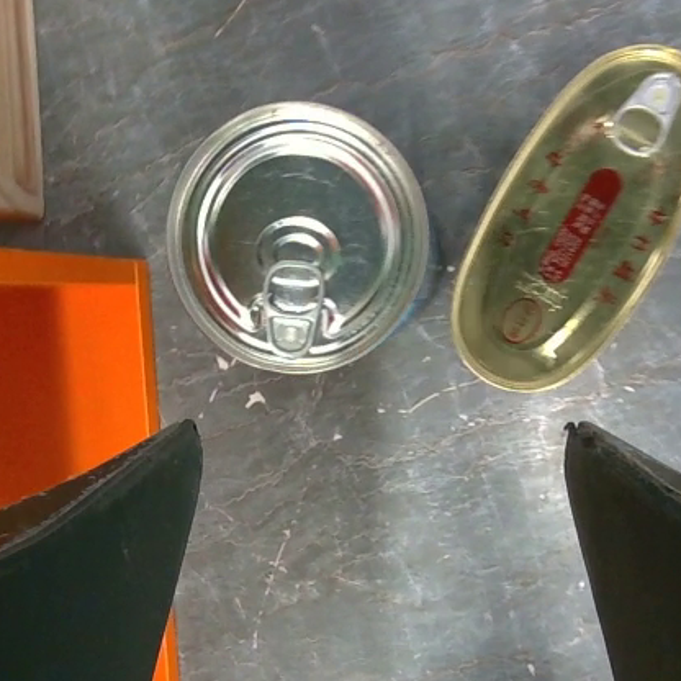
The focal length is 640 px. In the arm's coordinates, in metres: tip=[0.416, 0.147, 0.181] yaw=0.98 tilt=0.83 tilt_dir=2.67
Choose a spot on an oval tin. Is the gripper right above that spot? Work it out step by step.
Oval tin: pixel (586, 213)
Where the gripper would land: (428, 382)
Offset right in the image ≈ 0.067 m
Offset up in the image ≈ 0.073 m
Image right, in the arm's axes = (cos(yaw), sin(yaw)) = (cos(0.98), sin(0.98)) = (0.557, 0.830)
Image up, in the arm's axes = (-sin(yaw), cos(yaw)) = (-0.830, 0.557)
Move = offset right × image right + offset up × image up = 0.067 × (0.557, 0.830) + 0.073 × (-0.830, 0.557) = (-0.023, 0.096) m
Target = tip + move = (0.416, 0.147) + (-0.023, 0.096) = (0.393, 0.243) m
Distance to move = √((-0.023)² + 0.096²) = 0.099 m
Lined up (within 0.02 m)? 0.099 ≥ 0.02, so no
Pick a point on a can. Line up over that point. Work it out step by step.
Can: pixel (298, 234)
Where the gripper would land: (428, 382)
Offset right in the image ≈ -0.036 m
Offset up in the image ≈ 0.057 m
Image right, in the arm's axes = (cos(yaw), sin(yaw)) = (cos(0.98), sin(0.98)) = (0.557, 0.830)
Image up, in the arm's axes = (-sin(yaw), cos(yaw)) = (-0.830, 0.557)
Move = offset right × image right + offset up × image up = -0.036 × (0.557, 0.830) + 0.057 × (-0.830, 0.557) = (-0.067, 0.002) m
Target = tip + move = (0.416, 0.147) + (-0.067, 0.002) = (0.349, 0.149) m
Distance to move = √((-0.067)² + 0.002²) = 0.067 m
Lined up before the move (within 0.02 m)? 0.067 ≥ 0.02, so no
